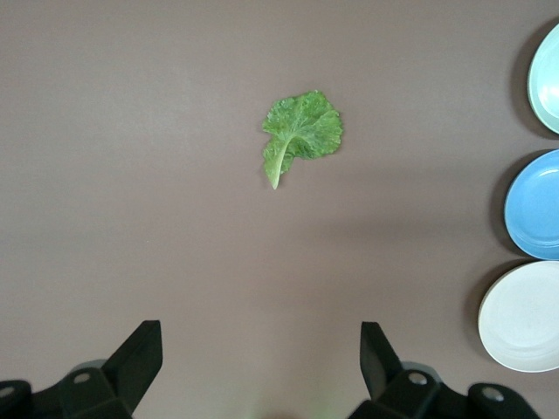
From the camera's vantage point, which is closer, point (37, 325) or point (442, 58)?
point (442, 58)

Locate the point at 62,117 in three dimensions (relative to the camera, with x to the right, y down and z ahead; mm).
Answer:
(-378, -165, 578)

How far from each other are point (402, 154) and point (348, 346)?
1.247 feet

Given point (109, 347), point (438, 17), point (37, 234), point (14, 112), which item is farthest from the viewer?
point (109, 347)

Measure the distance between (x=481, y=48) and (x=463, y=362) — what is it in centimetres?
58.0

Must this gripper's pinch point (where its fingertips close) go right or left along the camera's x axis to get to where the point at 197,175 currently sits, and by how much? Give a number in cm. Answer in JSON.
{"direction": "left", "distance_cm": 13.8}

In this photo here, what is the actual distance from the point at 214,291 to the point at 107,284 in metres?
0.204

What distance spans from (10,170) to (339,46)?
61.2cm

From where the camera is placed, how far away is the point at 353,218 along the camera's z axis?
0.610 metres

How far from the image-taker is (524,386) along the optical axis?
0.675 metres

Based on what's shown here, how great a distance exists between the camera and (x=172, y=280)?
2.091 ft

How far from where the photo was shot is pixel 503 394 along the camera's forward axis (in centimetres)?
9.7

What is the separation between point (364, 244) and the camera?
0.620 meters

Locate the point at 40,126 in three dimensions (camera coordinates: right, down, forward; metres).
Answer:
(-0.419, -0.151, 0.581)

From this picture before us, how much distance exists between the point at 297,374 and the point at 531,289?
1.552 ft

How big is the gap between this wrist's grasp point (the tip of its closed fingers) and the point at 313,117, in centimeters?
46.1

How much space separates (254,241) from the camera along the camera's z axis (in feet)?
2.034

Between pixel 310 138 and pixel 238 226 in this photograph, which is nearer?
pixel 310 138

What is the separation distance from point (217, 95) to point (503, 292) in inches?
24.75

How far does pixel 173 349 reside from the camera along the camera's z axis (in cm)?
66.7

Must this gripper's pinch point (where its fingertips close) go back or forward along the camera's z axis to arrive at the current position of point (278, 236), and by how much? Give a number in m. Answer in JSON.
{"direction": "forward", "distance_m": 0.453}

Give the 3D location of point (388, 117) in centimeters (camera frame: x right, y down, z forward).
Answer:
(18.0, -16.3, 57.4)

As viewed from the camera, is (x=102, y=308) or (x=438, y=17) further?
(x=102, y=308)

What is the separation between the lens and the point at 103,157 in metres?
0.591

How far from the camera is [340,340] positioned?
659mm

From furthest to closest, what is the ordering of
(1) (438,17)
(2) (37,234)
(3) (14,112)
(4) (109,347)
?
(4) (109,347)
(2) (37,234)
(3) (14,112)
(1) (438,17)

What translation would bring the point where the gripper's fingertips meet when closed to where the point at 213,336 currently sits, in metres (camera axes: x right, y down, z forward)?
(-0.124, 0.179, 0.496)
